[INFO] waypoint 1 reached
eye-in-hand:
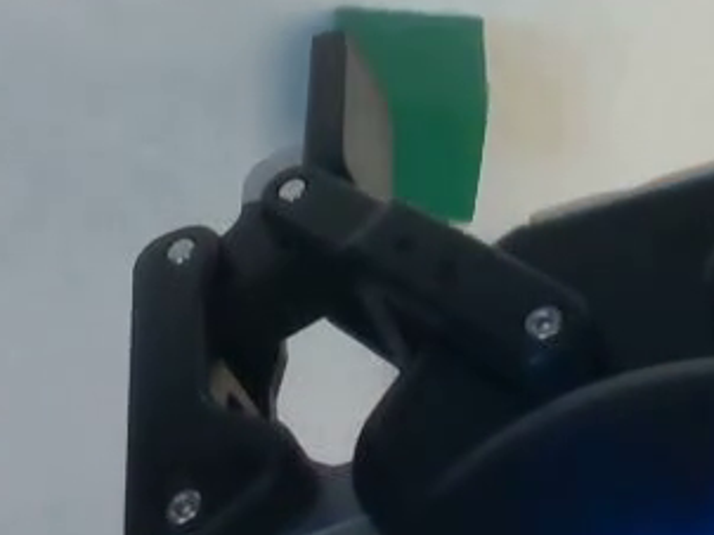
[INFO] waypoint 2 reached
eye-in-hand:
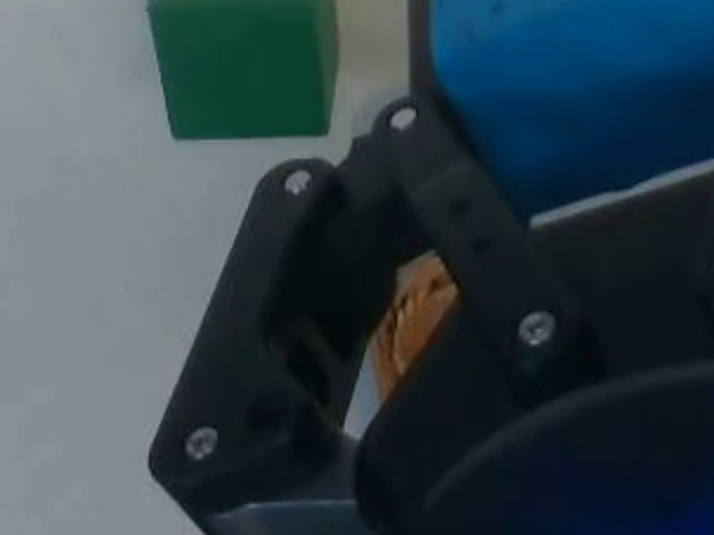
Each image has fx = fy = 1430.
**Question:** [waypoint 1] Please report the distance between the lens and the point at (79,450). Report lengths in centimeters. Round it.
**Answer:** 63 centimetres.

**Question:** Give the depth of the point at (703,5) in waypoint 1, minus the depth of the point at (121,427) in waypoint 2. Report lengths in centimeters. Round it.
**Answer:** -14 centimetres.

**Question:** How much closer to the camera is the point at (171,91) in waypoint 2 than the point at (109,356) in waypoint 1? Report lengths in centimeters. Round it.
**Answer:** 16 centimetres.

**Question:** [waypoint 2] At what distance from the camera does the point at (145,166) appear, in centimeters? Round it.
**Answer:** 52 centimetres.

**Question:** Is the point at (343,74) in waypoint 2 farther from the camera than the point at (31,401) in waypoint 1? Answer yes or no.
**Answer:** No.

